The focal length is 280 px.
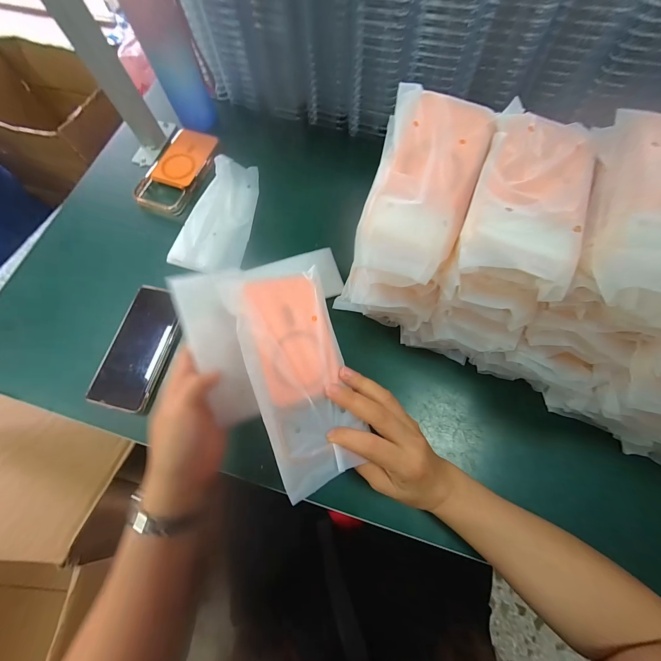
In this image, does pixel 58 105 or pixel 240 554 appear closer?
pixel 240 554

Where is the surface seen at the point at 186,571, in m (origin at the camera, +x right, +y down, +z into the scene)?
(-0.136, 0.227, 0.266)

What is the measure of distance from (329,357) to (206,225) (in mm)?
293

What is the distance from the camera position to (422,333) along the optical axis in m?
0.34

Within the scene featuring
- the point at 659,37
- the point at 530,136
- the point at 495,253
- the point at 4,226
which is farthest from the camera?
the point at 4,226

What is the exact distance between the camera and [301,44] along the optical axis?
409mm

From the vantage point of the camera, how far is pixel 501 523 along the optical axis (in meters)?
0.27

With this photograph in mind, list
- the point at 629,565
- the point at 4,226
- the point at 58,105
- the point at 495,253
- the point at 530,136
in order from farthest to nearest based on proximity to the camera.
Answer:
the point at 58,105 → the point at 4,226 → the point at 629,565 → the point at 530,136 → the point at 495,253

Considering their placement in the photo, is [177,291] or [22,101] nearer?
[177,291]

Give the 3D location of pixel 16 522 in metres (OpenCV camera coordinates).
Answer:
(-0.356, 0.218, 0.321)

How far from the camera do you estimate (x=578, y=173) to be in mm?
232

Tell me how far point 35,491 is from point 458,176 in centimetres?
59.6

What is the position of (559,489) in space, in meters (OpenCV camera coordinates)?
(0.385, 0.267, 0.474)

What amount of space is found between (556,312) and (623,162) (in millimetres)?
123

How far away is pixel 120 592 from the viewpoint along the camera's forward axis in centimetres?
23.1

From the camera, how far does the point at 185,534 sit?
0.27 metres

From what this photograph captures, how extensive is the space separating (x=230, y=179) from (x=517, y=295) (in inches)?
16.27

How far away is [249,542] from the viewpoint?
459 mm

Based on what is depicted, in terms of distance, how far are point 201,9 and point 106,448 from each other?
622mm

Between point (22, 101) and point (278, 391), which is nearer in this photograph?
point (278, 391)

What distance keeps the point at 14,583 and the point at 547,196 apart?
1144 millimetres

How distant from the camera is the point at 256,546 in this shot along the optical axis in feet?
1.51

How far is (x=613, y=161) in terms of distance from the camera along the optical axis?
0.23m
